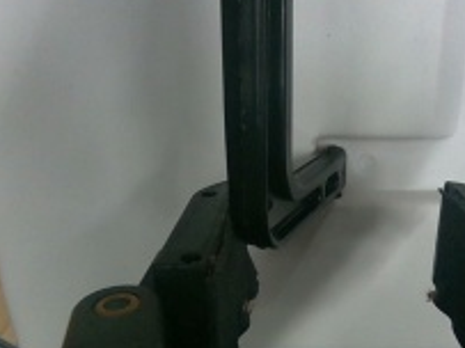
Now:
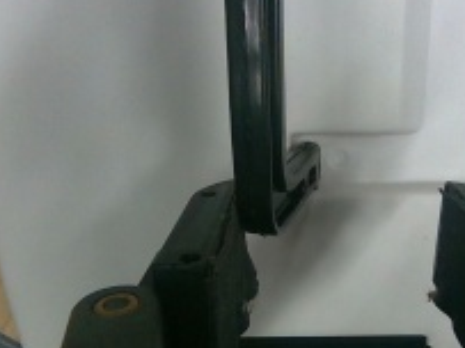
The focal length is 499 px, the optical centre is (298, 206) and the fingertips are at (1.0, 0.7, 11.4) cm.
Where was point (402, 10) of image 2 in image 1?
[441, 7]
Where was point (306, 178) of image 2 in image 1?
[324, 183]
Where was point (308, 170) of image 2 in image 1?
[328, 175]
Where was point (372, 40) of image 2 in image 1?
[406, 38]
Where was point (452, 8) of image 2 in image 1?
out of view
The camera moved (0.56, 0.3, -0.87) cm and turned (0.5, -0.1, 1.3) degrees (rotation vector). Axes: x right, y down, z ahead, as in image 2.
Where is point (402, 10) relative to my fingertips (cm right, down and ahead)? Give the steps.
Same point in image 1: (441, 7)
Lens distortion: small
Corrected for the turn = (441, 7) rotated by (-0.5, 0.1, -1.3) degrees = (437, 9)
Parallax in x = 437 - 402 = 35 px
Pixels from centre = 437 - 298 = 139 px
Depth = (focal length × move right - pixels from centre × move ahead) / parallax = (499 × 0.56 - 139 × (-0.87)) / 35 = (279.44 - (-120.93)) / 35 = 400.37 / 35 = 11.4 cm
Right of the camera = (x - centre x) × depth / focal length = (402 - 298) × 11.4 / 499 = 2.4 cm
Down from the camera = (y - centre y) × depth / focal length = (10 - 206) × 11.4 / 499 = -4.5 cm
Offset = (right, down, depth) - fingertips = (2.4, -4.5, 11.4) - (1.0, 0.7, 11.4) = (1.4, -5.2, 0.0) cm
If I closed now, would that point be between the fingertips? no
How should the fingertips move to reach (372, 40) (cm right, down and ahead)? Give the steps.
Same point in image 1: (406, 38)
Lens distortion: small
Corrected for the turn = (406, 38) rotated by (-0.5, 0.1, -1.3) degrees = (403, 40)
Parallax in x = 403 - 372 = 31 px
Pixels from centre = 403 - 298 = 105 px
Depth = (focal length × move right - pixels from centre × move ahead) / parallax = (499 × 0.56 - 105 × (-0.87)) / 31 = (279.44 - (-91.35)) / 31 = 370.79 / 31 = 12.0 cm
Right of the camera = (x - centre x) × depth / focal length = (372 - 298) × 12.0 / 499 = 1.8 cm
Down from the camera = (y - centre y) × depth / focal length = (40 - 206) × 12.0 / 499 = -4.0 cm
Offset = (right, down, depth) - fingertips = (1.8, -4.0, 12.0) - (1.0, 0.7, 11.4) = (0.8, -4.7, 0.6) cm
If I closed now, would that point be between the fingertips? no
